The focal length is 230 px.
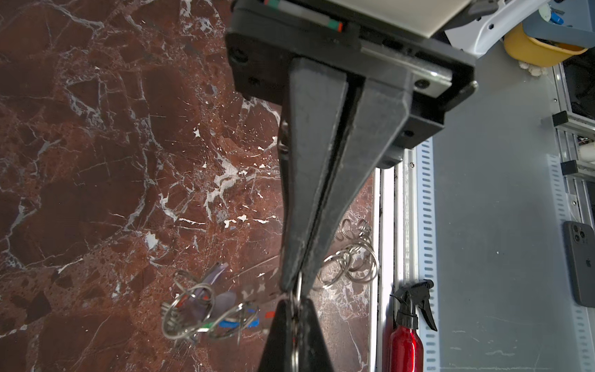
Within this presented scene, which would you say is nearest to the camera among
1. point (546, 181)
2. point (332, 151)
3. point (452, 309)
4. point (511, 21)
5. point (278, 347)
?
point (278, 347)

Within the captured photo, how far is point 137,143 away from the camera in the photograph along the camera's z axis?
33.8cm

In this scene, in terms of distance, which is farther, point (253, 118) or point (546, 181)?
point (546, 181)

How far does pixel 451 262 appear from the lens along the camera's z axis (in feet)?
1.43

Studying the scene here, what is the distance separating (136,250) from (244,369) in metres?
0.21

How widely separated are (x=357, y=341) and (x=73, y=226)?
42.3 centimetres

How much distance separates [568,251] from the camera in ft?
1.70

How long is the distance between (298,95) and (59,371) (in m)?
0.40

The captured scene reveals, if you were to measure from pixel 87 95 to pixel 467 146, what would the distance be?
68.8 centimetres

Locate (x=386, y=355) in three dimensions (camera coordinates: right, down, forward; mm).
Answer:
(138, 246, 373)

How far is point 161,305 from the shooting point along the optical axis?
310 millimetres

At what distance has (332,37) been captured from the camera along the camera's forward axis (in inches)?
3.38

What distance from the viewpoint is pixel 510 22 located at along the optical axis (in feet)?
0.92

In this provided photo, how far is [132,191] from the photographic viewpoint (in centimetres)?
32.5

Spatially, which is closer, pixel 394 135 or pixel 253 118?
pixel 394 135

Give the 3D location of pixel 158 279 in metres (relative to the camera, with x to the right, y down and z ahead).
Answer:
(-0.185, 0.115, 0.315)

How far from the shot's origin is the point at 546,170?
1.808ft

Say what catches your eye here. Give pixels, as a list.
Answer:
- keyring (351, 251)
